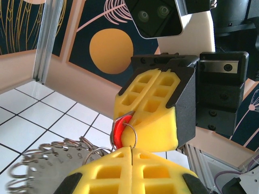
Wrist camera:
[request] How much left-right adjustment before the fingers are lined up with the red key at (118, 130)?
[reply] Left by 0.8 centimetres.
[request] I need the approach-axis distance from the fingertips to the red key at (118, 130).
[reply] Around 1.1 centimetres.
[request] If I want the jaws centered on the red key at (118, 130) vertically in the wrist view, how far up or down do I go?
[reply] Up by 1.0 centimetres.
